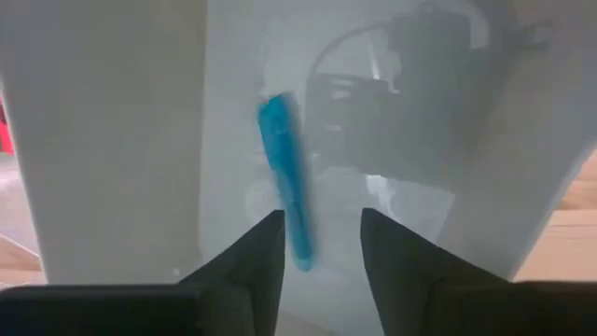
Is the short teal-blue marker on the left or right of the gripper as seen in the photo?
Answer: left
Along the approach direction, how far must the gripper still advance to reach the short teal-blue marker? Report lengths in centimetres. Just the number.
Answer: 4.3
